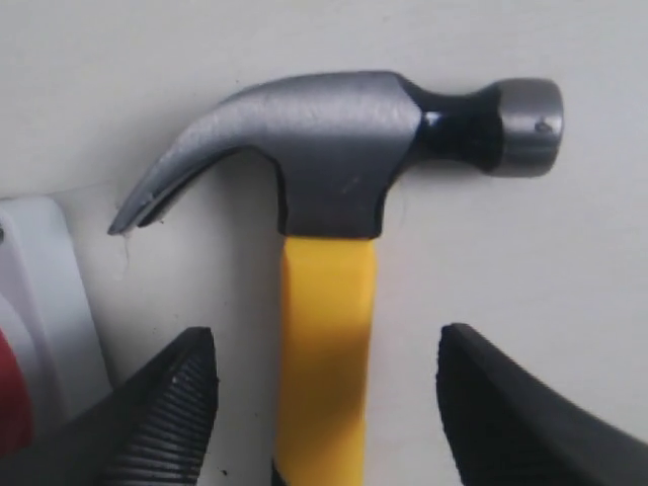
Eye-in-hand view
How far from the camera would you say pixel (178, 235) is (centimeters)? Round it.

15

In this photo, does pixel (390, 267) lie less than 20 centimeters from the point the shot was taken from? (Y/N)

Y

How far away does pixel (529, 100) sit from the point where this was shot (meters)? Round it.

0.11

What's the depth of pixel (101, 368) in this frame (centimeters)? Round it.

15

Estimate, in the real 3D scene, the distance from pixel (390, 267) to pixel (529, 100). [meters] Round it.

0.06

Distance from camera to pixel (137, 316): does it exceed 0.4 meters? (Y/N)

N

